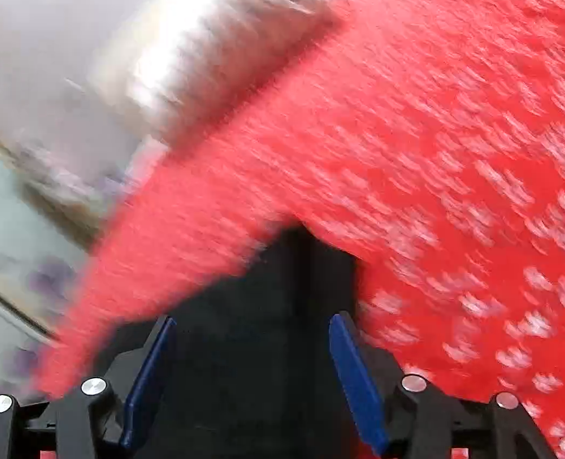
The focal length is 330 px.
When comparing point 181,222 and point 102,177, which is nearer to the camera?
point 181,222

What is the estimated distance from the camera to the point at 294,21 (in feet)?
2.579

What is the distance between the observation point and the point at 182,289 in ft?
1.301

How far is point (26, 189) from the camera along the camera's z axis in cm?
178.2

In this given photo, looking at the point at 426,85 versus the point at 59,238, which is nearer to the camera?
the point at 426,85

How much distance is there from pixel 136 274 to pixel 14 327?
148.1 cm

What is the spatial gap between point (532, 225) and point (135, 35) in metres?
1.817

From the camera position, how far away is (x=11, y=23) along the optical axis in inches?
48.80

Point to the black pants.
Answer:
(248, 424)

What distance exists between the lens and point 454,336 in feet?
0.476

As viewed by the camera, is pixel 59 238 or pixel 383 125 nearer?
pixel 383 125

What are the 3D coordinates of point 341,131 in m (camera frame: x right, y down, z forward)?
(0.070, -0.115, 0.381)

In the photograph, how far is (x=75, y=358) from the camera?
1.697ft

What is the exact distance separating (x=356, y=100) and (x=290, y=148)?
0.114 meters

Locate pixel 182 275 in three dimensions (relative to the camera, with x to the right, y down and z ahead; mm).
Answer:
(-133, 61, 428)

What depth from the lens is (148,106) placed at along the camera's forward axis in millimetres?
1001

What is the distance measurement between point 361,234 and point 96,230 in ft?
6.946

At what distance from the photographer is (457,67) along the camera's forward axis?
0.292 metres
